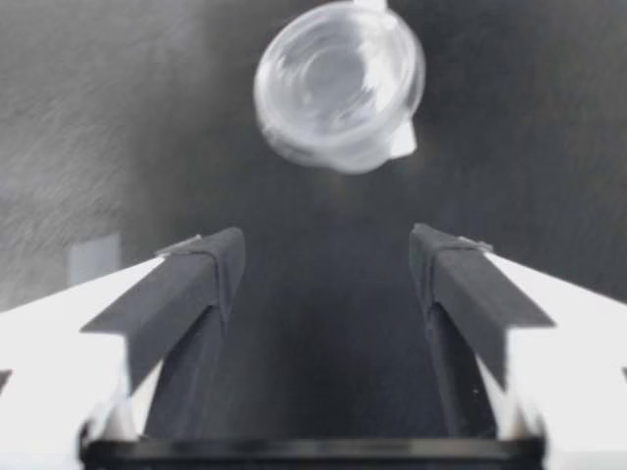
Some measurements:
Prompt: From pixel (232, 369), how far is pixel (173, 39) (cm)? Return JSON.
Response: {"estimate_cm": 12.4}

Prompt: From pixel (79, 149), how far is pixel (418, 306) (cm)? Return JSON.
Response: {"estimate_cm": 13.4}

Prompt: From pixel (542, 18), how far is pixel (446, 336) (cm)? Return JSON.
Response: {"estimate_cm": 13.6}

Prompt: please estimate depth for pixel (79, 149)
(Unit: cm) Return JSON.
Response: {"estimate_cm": 22.4}

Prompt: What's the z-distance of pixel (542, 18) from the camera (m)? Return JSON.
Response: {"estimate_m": 0.196}

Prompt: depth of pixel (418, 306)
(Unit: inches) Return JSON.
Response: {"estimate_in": 6.9}

